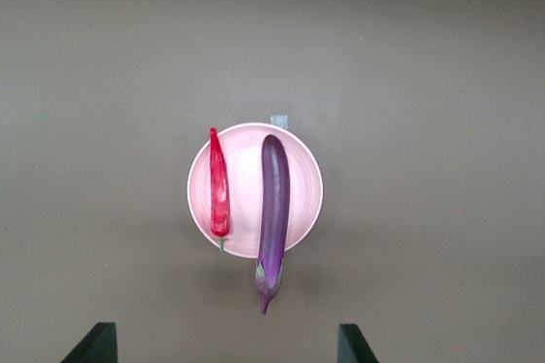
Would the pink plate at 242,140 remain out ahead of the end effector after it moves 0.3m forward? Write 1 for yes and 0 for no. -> 1
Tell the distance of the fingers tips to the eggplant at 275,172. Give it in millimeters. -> 372
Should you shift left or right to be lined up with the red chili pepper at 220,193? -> left
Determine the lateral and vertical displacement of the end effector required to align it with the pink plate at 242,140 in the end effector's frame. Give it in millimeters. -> left by 6 and up by 102
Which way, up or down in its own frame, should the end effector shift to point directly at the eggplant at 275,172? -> up
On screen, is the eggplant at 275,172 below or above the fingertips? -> above
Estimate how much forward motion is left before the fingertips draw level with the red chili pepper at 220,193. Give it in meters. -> 0.388
